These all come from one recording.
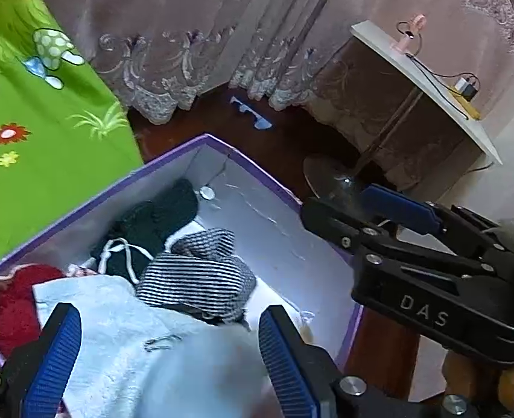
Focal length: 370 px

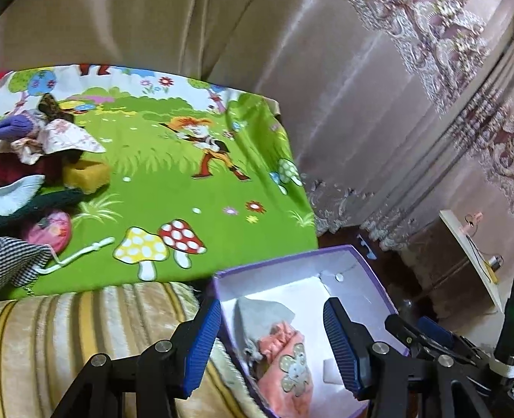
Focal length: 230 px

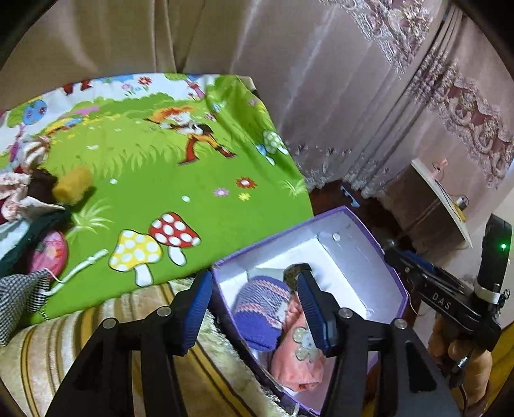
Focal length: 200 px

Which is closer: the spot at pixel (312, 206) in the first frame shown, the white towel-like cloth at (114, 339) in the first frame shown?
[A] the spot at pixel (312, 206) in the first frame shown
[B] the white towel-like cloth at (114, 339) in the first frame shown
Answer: A
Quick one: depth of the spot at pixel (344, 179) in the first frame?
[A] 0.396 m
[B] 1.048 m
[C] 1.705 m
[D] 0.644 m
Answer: C
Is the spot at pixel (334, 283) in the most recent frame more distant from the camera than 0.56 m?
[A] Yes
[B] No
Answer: B
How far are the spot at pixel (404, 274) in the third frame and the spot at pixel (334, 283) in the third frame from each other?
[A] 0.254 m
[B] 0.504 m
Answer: A
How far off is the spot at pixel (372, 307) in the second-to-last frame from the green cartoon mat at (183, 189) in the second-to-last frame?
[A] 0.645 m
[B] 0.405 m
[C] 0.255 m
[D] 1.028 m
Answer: B
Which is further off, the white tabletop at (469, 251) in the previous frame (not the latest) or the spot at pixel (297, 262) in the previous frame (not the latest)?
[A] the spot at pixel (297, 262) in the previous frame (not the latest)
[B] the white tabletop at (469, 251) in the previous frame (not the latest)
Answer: B
